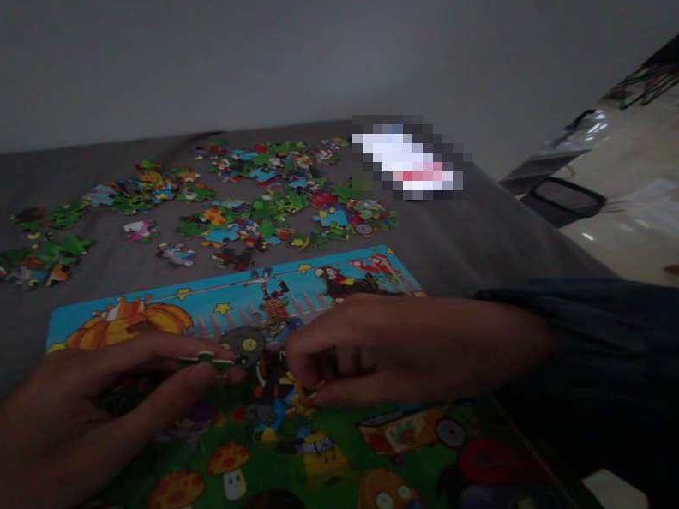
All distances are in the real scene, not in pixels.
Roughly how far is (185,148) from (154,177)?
78 mm

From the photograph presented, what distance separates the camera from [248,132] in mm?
357

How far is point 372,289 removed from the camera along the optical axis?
10.10 inches

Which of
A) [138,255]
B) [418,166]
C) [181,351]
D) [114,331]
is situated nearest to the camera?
[181,351]

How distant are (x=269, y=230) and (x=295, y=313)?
11.3 centimetres

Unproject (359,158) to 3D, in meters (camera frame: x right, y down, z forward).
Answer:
(0.025, -0.176, 0.390)

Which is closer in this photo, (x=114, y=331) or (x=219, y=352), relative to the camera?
(x=219, y=352)

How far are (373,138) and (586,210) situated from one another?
1137mm

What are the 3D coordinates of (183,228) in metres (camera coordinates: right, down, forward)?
(-0.154, -0.035, 0.247)

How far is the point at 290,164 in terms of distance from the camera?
13.20 inches

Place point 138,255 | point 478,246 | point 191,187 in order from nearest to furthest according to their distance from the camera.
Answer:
1. point 138,255
2. point 191,187
3. point 478,246

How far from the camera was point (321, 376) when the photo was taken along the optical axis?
17.7 cm

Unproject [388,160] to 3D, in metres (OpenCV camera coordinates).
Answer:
(0.061, -0.165, 0.381)

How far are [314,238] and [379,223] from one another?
7.8 cm

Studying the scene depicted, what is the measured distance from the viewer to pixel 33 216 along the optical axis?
208mm

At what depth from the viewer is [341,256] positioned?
10.71 inches

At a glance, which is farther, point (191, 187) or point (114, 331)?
point (191, 187)

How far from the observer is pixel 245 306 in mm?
216

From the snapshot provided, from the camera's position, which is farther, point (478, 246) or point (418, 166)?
point (418, 166)

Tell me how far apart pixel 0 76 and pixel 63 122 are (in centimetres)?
13.4

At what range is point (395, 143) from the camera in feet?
1.25

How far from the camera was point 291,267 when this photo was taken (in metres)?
0.25

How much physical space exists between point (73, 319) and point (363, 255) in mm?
255
